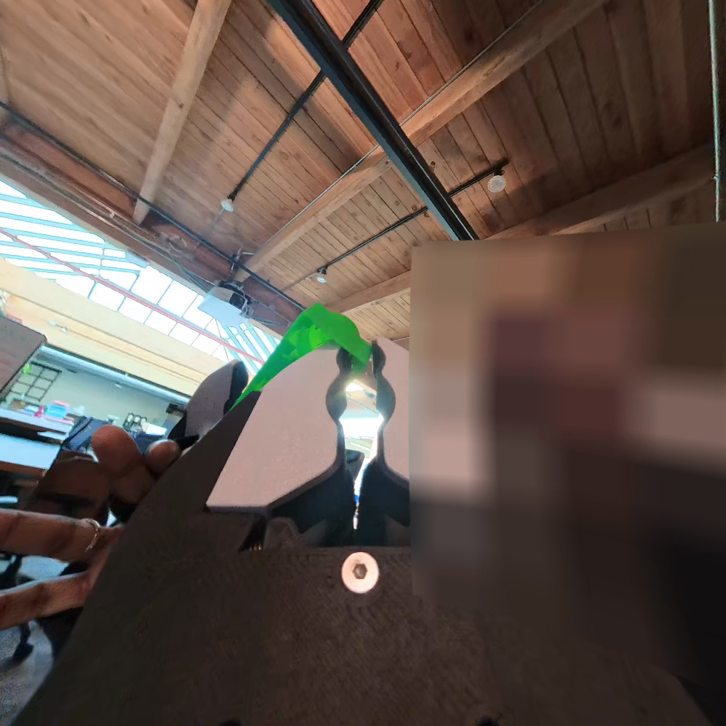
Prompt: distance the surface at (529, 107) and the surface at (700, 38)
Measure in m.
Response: About 0.757 m

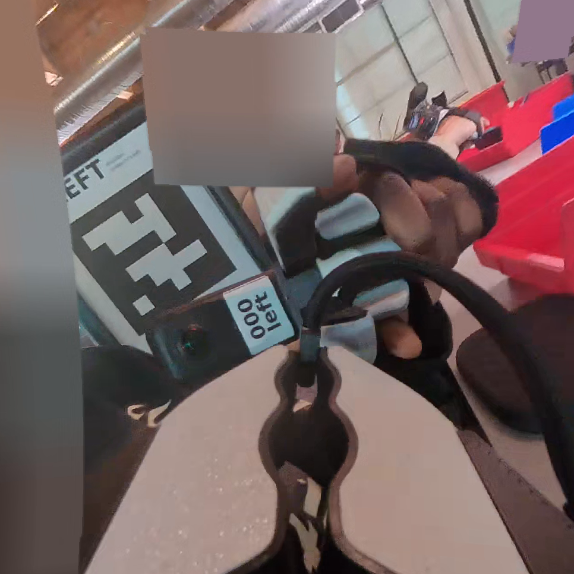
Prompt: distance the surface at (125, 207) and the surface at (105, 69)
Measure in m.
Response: About 4.639 m

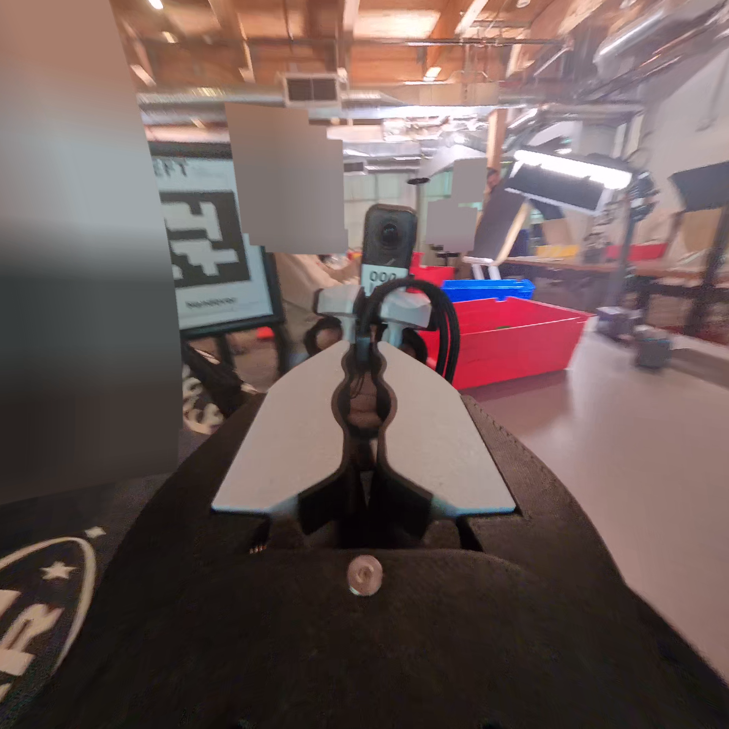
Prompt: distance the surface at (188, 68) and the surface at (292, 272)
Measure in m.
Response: About 5.114 m

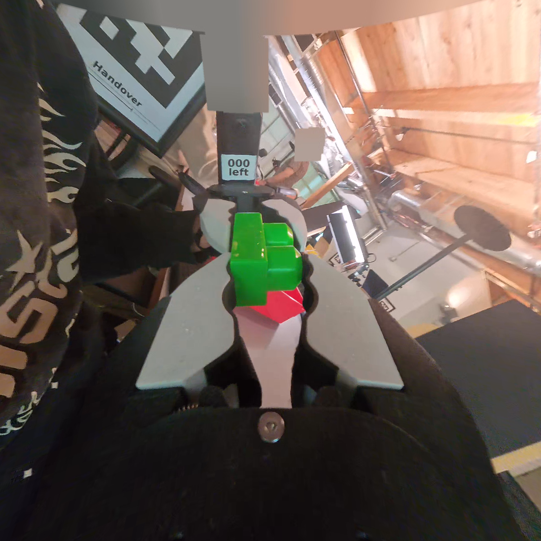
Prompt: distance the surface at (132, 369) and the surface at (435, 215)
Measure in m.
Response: About 4.630 m

